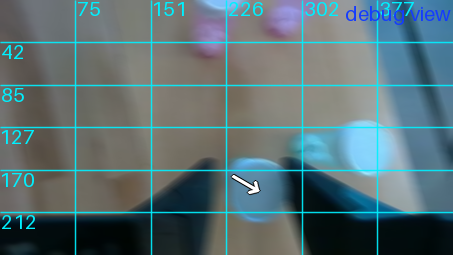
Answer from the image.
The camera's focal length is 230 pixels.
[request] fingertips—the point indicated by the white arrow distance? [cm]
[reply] 1.6 cm
